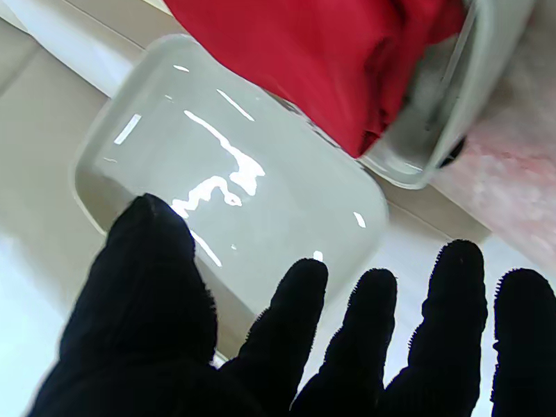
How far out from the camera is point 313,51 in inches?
8.35

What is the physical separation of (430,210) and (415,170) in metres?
0.180

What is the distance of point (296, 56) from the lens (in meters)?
0.225

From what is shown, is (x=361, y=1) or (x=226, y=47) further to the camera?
(x=226, y=47)

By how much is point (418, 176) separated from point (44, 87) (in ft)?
1.563

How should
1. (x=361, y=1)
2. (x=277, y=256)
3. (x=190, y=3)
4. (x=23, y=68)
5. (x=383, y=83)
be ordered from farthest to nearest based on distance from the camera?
(x=23, y=68) → (x=277, y=256) → (x=190, y=3) → (x=383, y=83) → (x=361, y=1)

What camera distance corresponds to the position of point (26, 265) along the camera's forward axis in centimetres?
42.7

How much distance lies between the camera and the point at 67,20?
54.7cm

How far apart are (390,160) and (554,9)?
0.127m

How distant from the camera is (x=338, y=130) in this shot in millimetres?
239

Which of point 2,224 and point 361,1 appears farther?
point 2,224

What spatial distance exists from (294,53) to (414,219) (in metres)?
0.260

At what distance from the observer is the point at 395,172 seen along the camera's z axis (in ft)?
0.876

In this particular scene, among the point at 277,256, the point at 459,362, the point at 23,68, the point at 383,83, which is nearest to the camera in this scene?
the point at 459,362

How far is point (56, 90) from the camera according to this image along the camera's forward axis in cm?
49.3

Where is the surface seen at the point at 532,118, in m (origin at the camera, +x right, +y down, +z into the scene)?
(0.150, -0.053, 0.219)

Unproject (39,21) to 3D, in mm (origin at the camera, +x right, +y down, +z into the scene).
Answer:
(-327, -255, 540)

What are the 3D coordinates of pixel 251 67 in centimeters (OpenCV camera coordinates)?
(-1.7, -9.6, 26.3)

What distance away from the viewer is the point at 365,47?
7.00 inches

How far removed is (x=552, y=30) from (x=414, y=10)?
2.64 inches

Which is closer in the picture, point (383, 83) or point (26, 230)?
point (383, 83)

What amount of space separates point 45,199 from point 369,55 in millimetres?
400

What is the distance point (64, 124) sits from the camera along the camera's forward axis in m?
0.473
